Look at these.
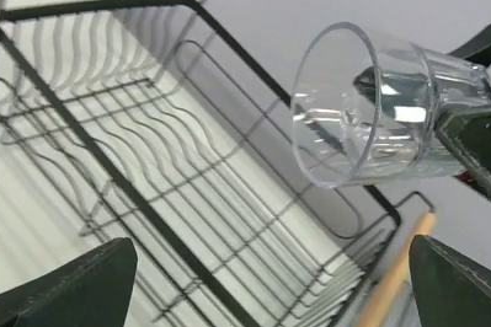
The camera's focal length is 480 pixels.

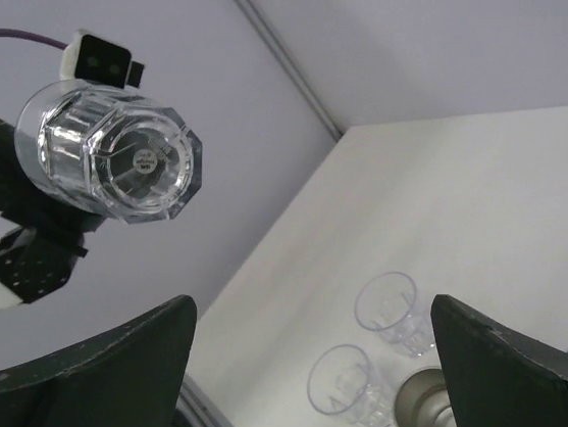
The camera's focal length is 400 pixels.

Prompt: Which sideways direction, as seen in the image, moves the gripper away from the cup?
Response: left

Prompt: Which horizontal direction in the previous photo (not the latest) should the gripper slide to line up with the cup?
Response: right

